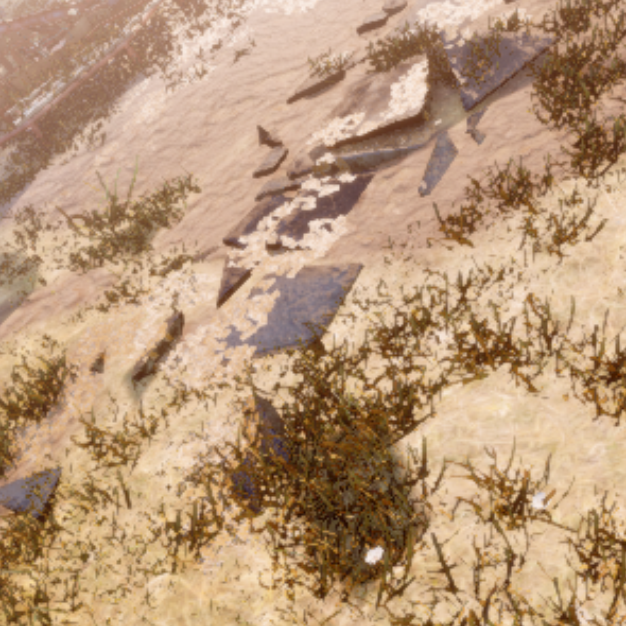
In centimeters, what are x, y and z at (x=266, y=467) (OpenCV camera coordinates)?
(-42, 147, 626)

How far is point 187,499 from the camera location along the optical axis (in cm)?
706

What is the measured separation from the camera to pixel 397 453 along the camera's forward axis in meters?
6.10

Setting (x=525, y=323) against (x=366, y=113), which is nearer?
(x=525, y=323)

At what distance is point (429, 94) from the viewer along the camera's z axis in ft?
35.2

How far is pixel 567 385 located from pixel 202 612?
12.5ft

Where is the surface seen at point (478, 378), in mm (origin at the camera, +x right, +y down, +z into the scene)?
(1623, 661, 6466)

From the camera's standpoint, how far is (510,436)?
19.5 ft

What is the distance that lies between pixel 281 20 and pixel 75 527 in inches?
504

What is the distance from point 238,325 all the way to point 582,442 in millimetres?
4916

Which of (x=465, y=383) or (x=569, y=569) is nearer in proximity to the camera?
(x=569, y=569)

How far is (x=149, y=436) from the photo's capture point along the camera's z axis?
7.77m

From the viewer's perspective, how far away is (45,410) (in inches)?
374

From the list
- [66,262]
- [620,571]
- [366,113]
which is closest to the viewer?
[620,571]

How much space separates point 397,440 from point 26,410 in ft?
19.7

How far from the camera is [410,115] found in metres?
10.2

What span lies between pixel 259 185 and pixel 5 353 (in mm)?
4944

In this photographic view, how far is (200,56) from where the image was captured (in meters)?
16.6

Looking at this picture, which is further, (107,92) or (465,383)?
(107,92)

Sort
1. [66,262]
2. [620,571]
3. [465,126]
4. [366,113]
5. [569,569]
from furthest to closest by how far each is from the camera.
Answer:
[66,262] > [366,113] > [465,126] > [569,569] > [620,571]

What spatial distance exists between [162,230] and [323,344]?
17.5ft

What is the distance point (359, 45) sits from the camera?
13721 millimetres

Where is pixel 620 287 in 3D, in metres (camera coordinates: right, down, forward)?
(3.07, -0.23, 6.60)
